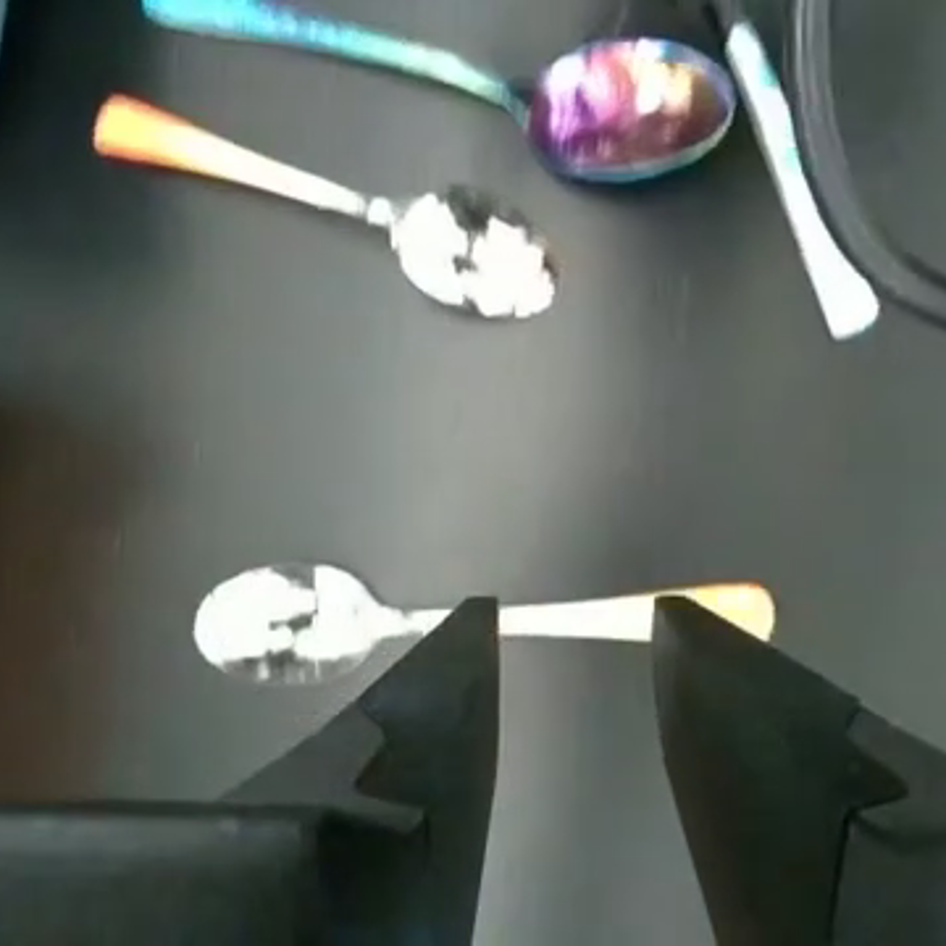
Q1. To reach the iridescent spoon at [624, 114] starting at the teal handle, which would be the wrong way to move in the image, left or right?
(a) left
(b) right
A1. a

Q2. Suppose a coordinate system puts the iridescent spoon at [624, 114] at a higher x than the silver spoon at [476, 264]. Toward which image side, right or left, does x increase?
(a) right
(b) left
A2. a

